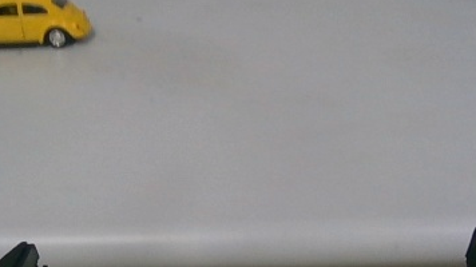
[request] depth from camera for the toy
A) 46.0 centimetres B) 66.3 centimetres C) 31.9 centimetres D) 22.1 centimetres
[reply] A)
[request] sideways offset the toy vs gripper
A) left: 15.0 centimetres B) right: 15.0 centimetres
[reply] A)
